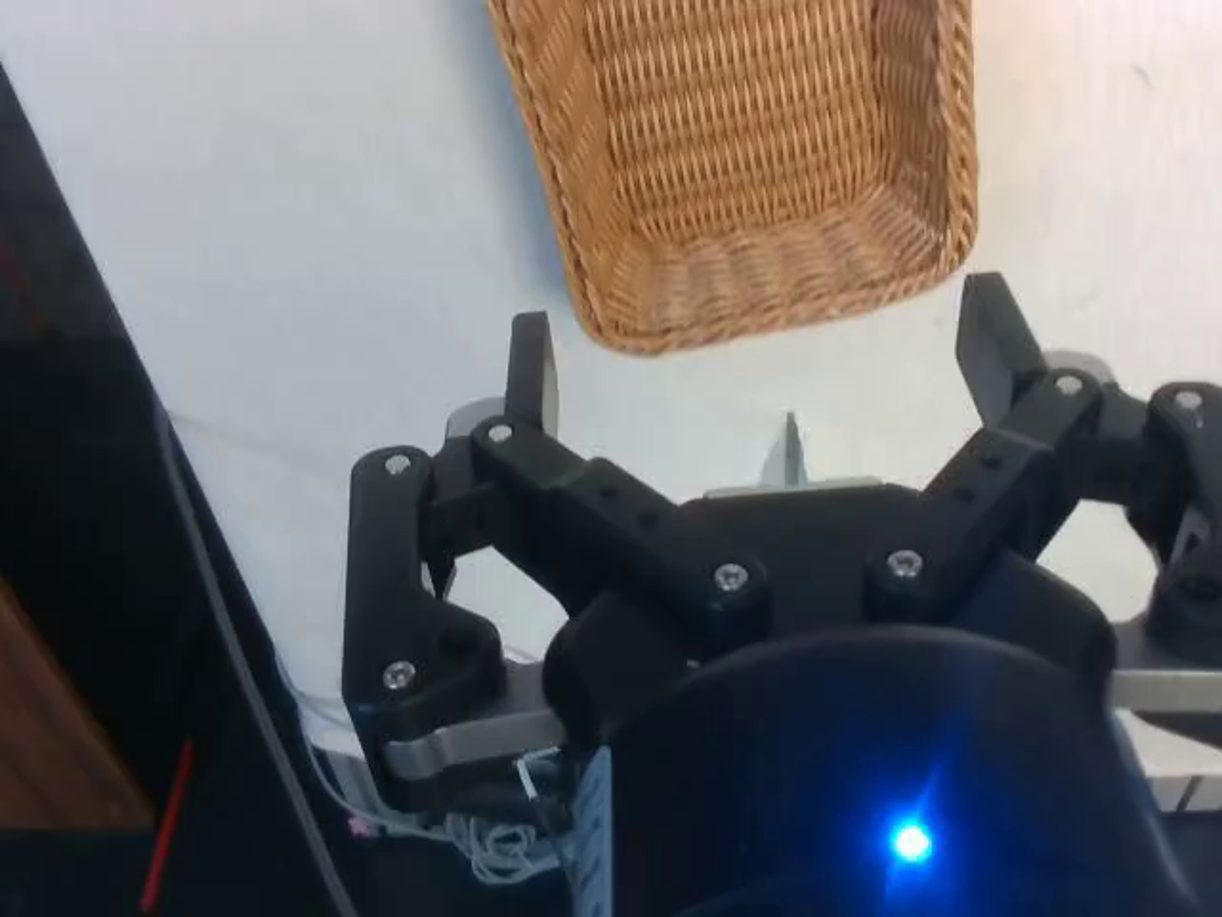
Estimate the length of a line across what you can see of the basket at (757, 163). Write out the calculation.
True size: about 19.3 cm
Edges: (545, 176), (974, 176)
Size in the image = 974 - 545 = 429 px
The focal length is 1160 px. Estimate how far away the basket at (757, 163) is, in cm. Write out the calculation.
Depth = focal length * true size / size in the image = 1160 * 19.3 / 429 = 52.2 cm
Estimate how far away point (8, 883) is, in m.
1.140
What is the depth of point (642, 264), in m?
0.601
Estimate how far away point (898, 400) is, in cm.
69.6
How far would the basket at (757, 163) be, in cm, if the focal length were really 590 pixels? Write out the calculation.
Depth = focal length * true size / size in the image = 590 * 19.3 / 429 = 26.5 cm
